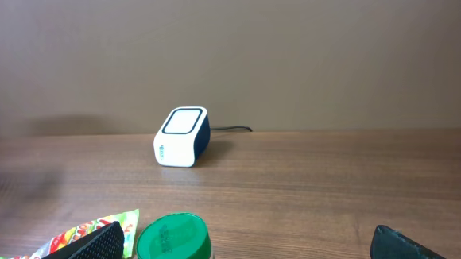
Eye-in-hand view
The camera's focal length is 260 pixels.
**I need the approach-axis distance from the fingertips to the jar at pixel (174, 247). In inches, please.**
3.6

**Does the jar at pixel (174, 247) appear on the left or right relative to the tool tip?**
left

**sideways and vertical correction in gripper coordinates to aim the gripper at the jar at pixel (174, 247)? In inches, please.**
2.5 left, 4.1 down

